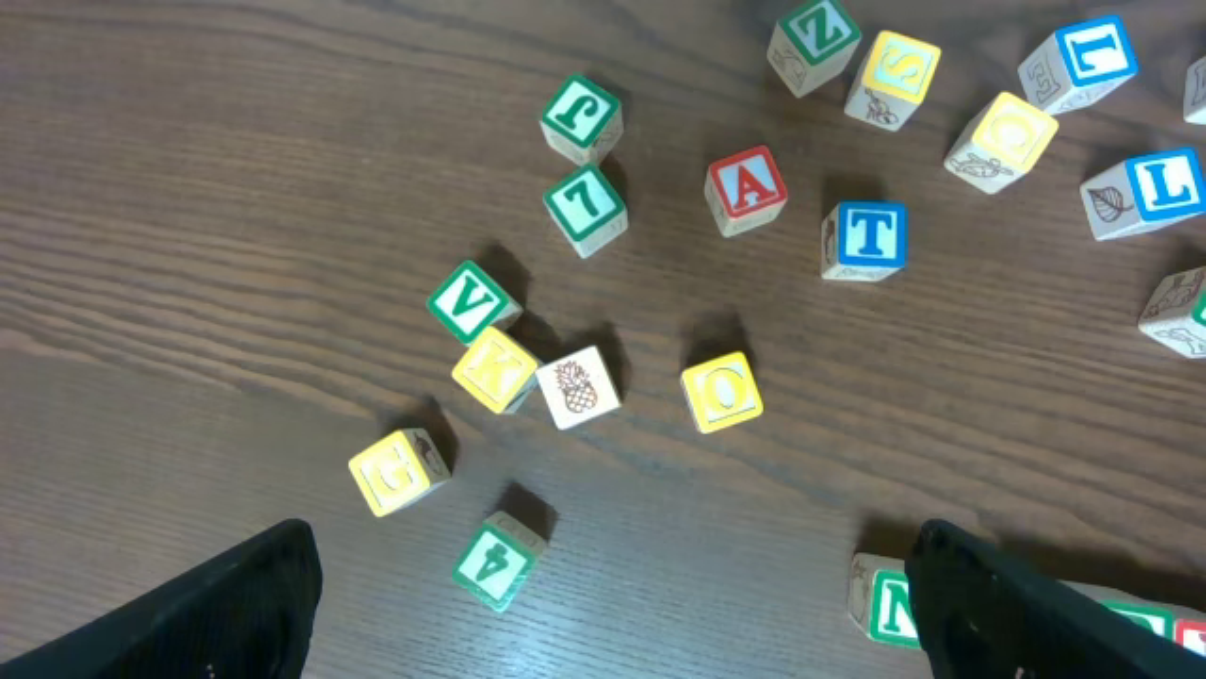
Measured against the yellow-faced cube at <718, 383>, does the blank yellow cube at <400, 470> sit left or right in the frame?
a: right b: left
b: left
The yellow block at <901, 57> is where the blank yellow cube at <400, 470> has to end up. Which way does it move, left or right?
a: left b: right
b: right
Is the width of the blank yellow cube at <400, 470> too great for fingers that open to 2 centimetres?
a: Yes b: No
a: Yes
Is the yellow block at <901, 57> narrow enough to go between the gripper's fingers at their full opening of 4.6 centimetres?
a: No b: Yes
b: Yes
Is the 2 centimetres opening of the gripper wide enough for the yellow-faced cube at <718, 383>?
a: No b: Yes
a: No
